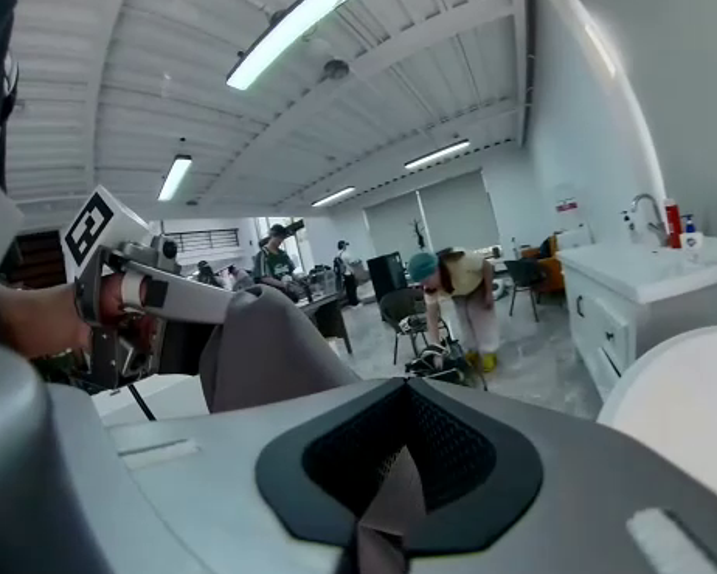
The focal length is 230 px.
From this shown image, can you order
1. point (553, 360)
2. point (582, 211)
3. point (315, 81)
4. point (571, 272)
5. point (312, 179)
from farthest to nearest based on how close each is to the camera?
1. point (312, 179)
2. point (315, 81)
3. point (582, 211)
4. point (553, 360)
5. point (571, 272)

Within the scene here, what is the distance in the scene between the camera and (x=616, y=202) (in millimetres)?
909

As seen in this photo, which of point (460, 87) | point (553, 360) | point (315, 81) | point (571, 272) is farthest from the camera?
point (460, 87)

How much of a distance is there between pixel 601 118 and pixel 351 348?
10.797 feet

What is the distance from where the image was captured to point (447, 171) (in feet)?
13.45

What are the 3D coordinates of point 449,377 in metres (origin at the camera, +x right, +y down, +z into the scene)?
(0.568, 0.606, 1.397)

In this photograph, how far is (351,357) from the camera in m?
2.70

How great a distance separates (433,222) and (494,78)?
9.449ft

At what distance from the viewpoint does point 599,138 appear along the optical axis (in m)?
0.85

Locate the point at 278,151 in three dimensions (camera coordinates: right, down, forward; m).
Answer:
(-1.243, -1.936, 3.105)

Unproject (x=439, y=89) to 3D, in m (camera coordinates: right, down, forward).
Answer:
(0.883, -2.419, 2.136)

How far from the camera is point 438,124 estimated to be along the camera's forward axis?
2.99m

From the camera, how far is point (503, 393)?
1237mm

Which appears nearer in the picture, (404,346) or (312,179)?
(404,346)

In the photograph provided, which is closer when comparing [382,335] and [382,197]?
[382,335]

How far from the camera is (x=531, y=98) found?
1.96m

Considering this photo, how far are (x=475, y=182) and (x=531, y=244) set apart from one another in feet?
5.65

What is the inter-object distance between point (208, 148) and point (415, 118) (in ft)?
9.33

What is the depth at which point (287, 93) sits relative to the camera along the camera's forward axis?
1.97 metres

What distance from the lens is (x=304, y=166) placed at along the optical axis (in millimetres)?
3845

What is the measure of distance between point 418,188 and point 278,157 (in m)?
2.71

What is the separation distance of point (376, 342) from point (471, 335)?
150.4 centimetres

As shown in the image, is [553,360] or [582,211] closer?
[553,360]
